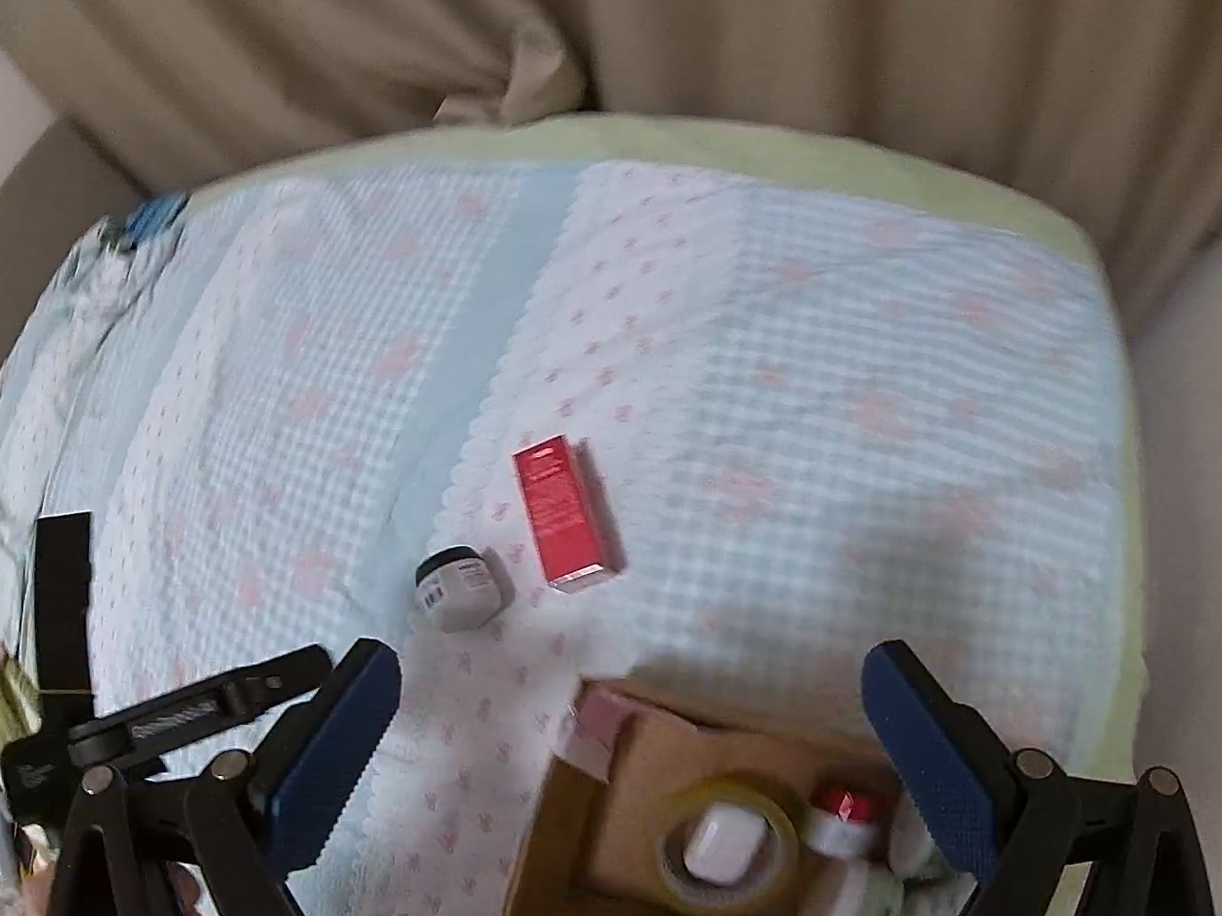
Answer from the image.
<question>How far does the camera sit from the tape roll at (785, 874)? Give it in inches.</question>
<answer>Approximately 10.1 inches</answer>
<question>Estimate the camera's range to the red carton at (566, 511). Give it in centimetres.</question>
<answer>Approximately 35.4 centimetres</answer>
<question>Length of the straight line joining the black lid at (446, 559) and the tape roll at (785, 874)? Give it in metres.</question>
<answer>Approximately 0.297 metres</answer>
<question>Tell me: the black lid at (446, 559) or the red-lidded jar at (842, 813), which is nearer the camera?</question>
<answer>The red-lidded jar</answer>
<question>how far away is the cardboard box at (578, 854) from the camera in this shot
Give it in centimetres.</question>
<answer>Approximately 30.1 centimetres</answer>
